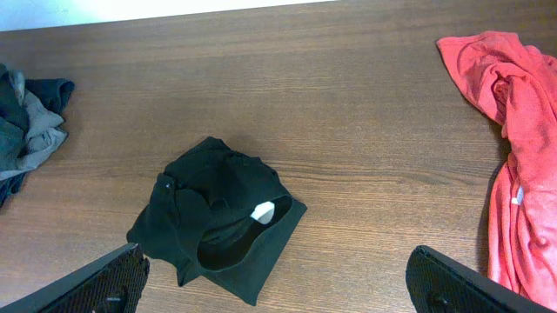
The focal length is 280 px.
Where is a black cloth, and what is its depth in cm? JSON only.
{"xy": [196, 230], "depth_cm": 34.7}
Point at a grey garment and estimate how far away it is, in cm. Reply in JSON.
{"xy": [45, 137], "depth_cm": 52.8}
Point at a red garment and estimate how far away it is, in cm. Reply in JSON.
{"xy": [503, 74], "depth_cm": 41.0}
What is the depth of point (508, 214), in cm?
35.0
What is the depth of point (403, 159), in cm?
42.2
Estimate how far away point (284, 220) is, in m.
0.360
